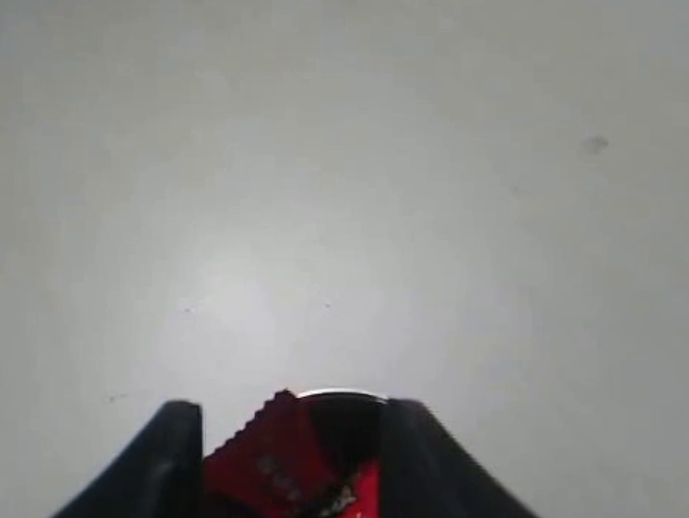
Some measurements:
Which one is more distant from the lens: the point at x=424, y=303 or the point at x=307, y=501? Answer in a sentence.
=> The point at x=424, y=303 lies farther out.
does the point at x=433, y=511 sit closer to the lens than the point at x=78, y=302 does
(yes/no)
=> Yes
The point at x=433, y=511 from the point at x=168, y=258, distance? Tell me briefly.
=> About 235 mm apart.
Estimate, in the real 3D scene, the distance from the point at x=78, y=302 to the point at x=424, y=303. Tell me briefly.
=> approx 148 mm
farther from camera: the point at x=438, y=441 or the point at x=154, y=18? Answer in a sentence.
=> The point at x=154, y=18 is further.
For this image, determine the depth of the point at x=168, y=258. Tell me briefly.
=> 303 mm or so.
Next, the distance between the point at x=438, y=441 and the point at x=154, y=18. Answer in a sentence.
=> The distance is about 365 mm.
